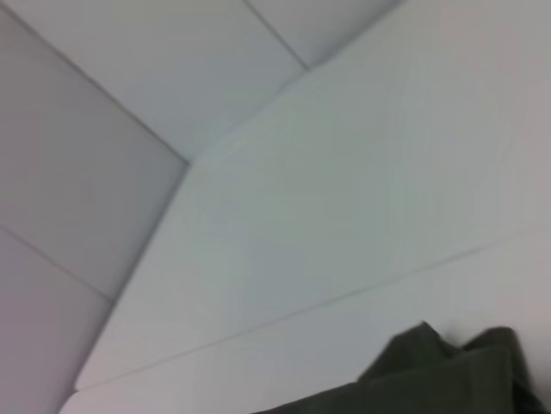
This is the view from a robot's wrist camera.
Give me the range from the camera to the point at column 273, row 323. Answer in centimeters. Somewhere near 53.3 cm.
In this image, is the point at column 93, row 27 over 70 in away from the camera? No
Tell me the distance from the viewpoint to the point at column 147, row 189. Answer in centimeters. That's 114.3 cm.
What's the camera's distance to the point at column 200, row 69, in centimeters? About 105.3 cm from the camera.
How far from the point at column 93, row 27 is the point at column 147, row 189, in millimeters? I get 341 mm.
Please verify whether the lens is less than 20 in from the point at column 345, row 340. Yes
